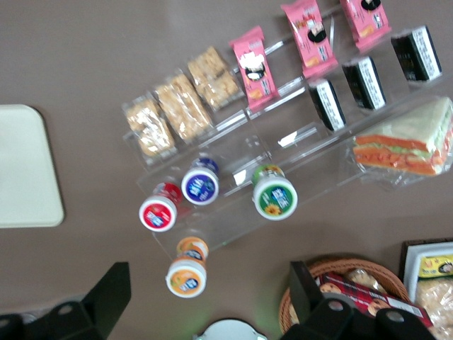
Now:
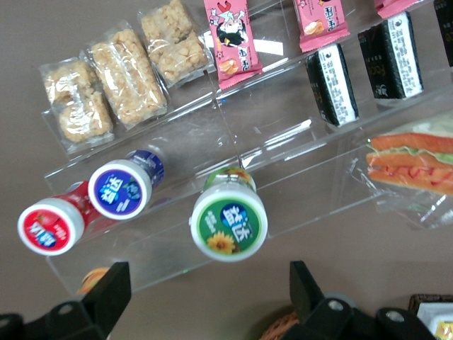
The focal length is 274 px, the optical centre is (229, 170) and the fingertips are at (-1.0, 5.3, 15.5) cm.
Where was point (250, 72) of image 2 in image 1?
[270, 95]
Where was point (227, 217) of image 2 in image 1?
[274, 194]
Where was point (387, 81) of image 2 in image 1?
[362, 98]
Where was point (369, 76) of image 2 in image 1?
[352, 92]
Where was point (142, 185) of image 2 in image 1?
[215, 182]
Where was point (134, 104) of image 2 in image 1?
[190, 125]
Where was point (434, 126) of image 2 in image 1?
[393, 127]
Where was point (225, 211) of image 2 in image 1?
[273, 191]
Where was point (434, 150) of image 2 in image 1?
[389, 145]
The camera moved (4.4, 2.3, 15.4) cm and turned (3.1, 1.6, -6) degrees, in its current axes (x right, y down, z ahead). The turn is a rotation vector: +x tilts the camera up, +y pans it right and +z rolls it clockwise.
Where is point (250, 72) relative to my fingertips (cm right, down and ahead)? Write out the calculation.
Same point in image 1: (270, 95)
Lens distortion: small
With the camera's turn undone = (270, 95) rotated by (-3.1, -1.6, 6) degrees = (268, 115)
Parallax in y = 115 − 72 = 43 px
Pixels from centre = 115 − 170 = -55 px
Depth = (focal length × move down − pixels from centre × move ahead) / parallax = (274 × 2.3 − (-55) × 15.4) / 43 = (630.2 − (-847)) / 43 = 1477.2 / 43 = 34.4 cm
Right of the camera = (x − centre x) × depth / focal length = (250 − 229) × 34.4 / 274 = 2.6 cm
Down from the camera = (y − centre y) × depth / focal length = (72 − 170) × 34.4 / 274 = -12.3 cm
From the fingertips = (right, down, depth) − fingertips = (2.6, -12.3, 34.4) − (-1.0, 5.3, 15.5) = (3.6, -17.6, 18.9) cm
Would the fingertips close on that exact spot? no
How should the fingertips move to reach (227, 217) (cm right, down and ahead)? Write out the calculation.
Same point in image 1: (274, 194)
Lens distortion: small
With the camera's turn undone = (274, 194) rotated by (-3.1, -1.6, 6) degrees = (263, 213)
Parallax in x = 263 − 227 = 36 px
Pixels from centre = 263 − 229 = 34 px
Depth = (focal length × move right − pixels from centre × move ahead) / parallax = (274 × 4.4 − 34 × 15.4) / 36 = (1205.6 − 523.6) / 36 = 682 / 36 = 18.9 cm
Right of the camera = (x − centre x) × depth / focal length = (227 − 229) × 18.9 / 274 = -0.1 cm
Down from the camera = (y − centre y) × depth / focal length = (217 − 170) × 18.9 / 274 = 3.2 cm
From the fingertips = (right, down, depth) − fingertips = (-0.1, 3.2, 18.9) − (-1.0, 5.3, 15.5) = (0.9, -2.1, 3.4) cm
Would the fingertips close on that exact spot? no
